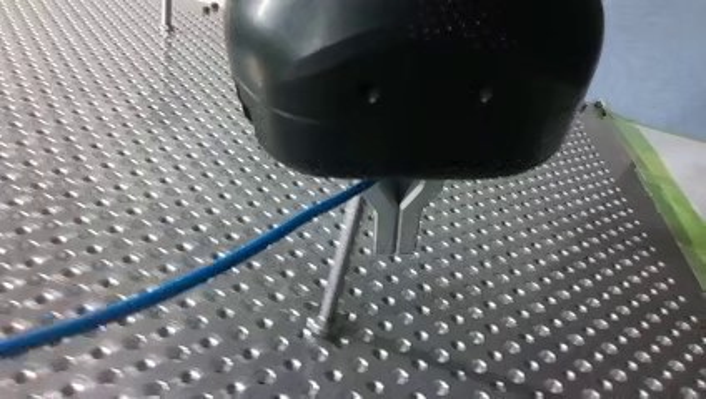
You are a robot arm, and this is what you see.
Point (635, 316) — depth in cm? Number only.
32.2
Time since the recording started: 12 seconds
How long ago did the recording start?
The recording started 12 seconds ago.
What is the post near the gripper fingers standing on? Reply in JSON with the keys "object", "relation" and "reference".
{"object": "post", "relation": "on", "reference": "metal surface"}
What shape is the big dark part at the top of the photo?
It is a wide block with smoothly rounded corners.
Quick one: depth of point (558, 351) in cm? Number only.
28.0
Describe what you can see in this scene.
A black gripper with grey fingers is above a metal surface covered in rows of small round dimples or holes. A blue cable runs from the left side toward the gripper fingers, and thin metal posts stand on the surface. A strip of green tape runs along the right edge.
